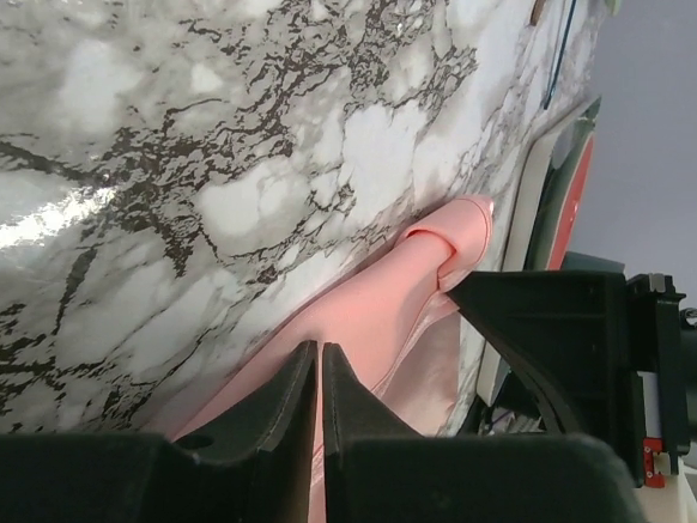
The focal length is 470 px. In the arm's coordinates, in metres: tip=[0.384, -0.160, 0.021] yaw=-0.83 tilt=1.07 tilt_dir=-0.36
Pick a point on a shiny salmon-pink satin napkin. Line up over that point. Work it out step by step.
Shiny salmon-pink satin napkin: pixel (381, 311)
Where the gripper would land: (299, 346)
Gap right in the image ≈ 0.041 m
Gap up in the image ≈ -0.005 m, after correcting for the viewing angle (in raw pixels, the point is above the landing spot)
Image right, in the arm's axes = (cos(yaw), sin(yaw)) = (cos(-0.83), sin(-0.83)) = (0.675, -0.738)
Image up, in the arm's axes = (-sin(yaw), cos(yaw)) = (0.738, 0.675)
Move = gap right · image right + gap up · image up = 0.041 · (0.675, -0.738) + (-0.005) · (0.738, 0.675) = (0.024, -0.034) m
Target = tip + move = (0.384, -0.160) + (0.024, -0.034) = (0.408, -0.194) m
Distance to move = √(0.024² + (-0.034)²) = 0.042 m
Lined up to begin with (within 0.02 m)? 0.042 ≥ 0.02, so no
